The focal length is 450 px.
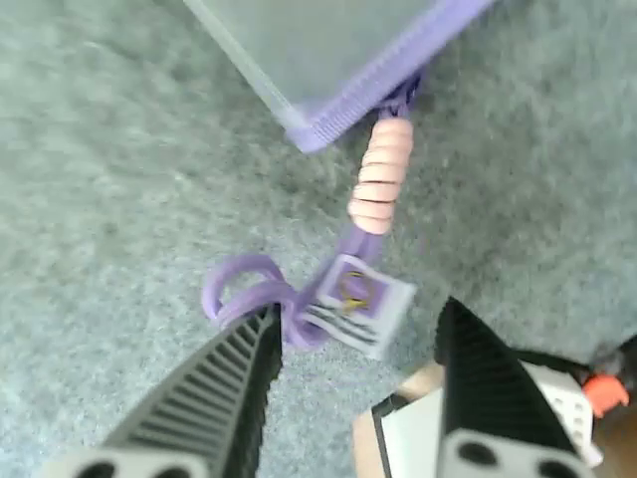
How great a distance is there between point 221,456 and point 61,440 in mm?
219

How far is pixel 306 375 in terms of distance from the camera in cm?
22.5

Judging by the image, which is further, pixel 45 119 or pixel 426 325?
pixel 426 325

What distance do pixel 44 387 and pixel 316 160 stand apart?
18.1 cm

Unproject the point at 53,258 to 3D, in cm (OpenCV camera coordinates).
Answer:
(-11.7, 0.8, 20.1)

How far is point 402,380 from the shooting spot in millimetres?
226

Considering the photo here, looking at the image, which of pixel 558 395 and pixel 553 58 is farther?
pixel 558 395

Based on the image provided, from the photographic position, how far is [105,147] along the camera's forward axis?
18.1cm

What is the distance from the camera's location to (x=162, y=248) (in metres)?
0.20

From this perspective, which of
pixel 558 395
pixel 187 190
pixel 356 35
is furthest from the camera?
pixel 558 395

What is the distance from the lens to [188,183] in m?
0.19

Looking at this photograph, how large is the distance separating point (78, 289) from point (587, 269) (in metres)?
0.23

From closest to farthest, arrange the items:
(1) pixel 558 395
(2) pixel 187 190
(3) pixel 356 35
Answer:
(3) pixel 356 35, (2) pixel 187 190, (1) pixel 558 395

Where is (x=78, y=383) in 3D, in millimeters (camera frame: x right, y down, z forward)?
(-120, 73, 228)

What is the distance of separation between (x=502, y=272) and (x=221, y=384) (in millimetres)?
151

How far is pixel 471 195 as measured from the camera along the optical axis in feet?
0.62

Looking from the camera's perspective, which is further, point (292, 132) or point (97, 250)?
point (97, 250)

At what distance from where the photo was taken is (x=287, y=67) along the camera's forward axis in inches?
6.66

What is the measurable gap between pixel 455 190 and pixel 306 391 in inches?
4.86

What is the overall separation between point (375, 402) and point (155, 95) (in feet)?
0.58

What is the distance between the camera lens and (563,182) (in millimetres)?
188

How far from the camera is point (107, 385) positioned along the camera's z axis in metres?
0.23

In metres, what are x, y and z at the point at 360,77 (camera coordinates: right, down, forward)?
(0.017, -0.061, 0.170)
